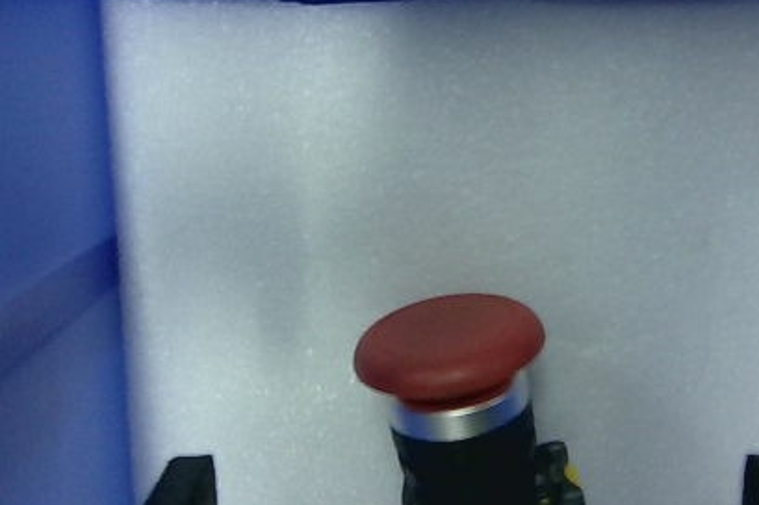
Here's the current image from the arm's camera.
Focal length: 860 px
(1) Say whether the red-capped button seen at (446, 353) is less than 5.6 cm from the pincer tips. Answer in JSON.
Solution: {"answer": true}
